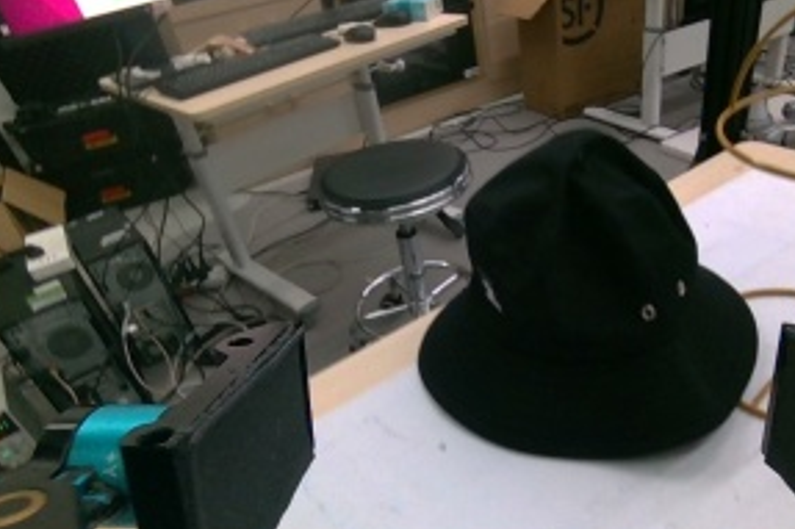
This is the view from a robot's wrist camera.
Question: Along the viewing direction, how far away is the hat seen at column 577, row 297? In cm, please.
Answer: Approx. 38.8 centimetres

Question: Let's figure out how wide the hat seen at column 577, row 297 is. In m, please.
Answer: Approx. 0.218 metres

